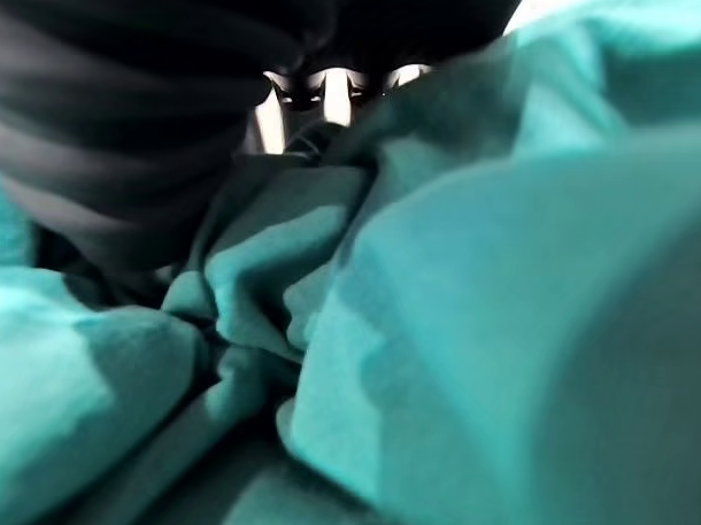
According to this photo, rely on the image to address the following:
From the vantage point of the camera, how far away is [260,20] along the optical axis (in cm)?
4.4

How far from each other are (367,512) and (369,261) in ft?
0.09

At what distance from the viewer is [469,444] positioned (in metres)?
0.04

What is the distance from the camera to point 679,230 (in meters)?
0.07

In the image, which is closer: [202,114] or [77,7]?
[77,7]

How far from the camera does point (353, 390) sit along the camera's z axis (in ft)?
0.14

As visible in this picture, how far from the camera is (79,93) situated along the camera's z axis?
0.04 m

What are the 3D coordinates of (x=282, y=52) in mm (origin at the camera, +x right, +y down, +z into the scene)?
(-9, -28, 50)

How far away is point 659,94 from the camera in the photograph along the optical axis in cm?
8.3

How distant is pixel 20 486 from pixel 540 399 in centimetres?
5.3

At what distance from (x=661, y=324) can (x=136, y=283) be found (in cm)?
8.9

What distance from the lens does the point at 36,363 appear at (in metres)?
0.04

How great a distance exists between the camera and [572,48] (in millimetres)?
57

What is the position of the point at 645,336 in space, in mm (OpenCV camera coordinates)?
(31, 8, 39)

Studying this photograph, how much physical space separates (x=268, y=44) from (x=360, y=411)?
0.156 ft

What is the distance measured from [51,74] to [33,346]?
2.24 inches

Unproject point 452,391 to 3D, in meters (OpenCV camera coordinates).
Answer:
(0.011, 0.014, 0.040)

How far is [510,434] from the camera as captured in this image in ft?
0.12

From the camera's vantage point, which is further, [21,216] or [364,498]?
[21,216]

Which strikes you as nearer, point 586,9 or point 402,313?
point 402,313
